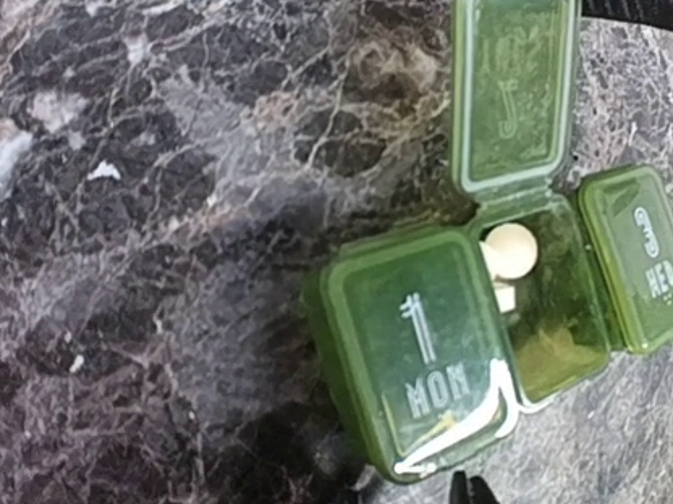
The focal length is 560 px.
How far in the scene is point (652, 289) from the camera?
0.106 meters

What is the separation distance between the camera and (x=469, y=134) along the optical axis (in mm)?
94

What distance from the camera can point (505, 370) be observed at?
0.308 ft

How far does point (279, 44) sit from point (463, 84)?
4.3 cm

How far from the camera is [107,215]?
9.7cm

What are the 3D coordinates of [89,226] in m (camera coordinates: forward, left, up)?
(0.096, 0.046, 0.004)

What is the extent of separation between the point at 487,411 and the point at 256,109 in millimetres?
72

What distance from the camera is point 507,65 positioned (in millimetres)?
91

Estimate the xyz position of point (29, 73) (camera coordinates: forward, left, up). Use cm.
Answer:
(9.3, 6.0, 3.3)

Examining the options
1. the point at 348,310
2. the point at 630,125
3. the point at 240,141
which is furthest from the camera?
the point at 630,125

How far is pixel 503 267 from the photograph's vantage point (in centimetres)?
11.7

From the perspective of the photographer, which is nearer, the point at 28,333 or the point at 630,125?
the point at 28,333

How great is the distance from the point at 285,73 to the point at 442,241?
4.9 cm

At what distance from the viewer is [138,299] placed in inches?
3.85

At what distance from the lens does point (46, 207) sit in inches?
3.66

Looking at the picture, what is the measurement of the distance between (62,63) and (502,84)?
0.275 feet

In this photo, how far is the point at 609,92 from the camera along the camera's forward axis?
14.4cm

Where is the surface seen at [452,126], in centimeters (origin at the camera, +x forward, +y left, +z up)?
(9.3, -2.0, 2.2)

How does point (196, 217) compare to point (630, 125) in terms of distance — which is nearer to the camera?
point (196, 217)

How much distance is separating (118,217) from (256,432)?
4.8cm

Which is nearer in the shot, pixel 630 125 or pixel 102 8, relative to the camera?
pixel 102 8

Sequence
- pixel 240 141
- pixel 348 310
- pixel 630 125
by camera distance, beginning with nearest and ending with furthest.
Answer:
1. pixel 348 310
2. pixel 240 141
3. pixel 630 125

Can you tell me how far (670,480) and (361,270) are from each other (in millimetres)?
132
